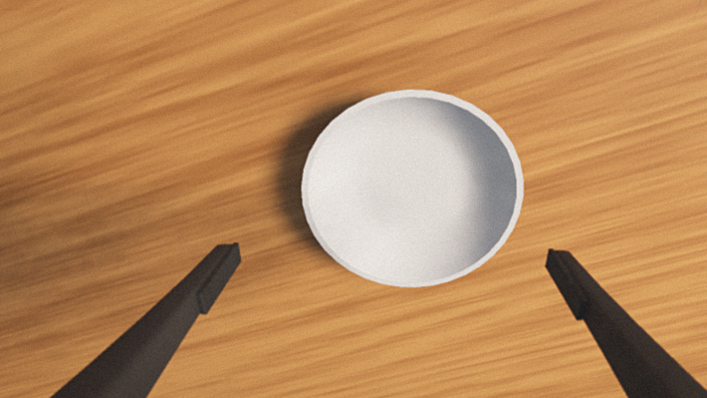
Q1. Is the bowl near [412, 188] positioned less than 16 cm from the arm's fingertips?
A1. Yes

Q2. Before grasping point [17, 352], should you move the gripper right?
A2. No

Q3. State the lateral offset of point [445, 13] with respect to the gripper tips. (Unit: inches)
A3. Right 0.9 in

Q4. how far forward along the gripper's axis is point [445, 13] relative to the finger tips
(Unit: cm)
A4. About 7.5 cm

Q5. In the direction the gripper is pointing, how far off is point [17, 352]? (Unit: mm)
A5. About 84 mm

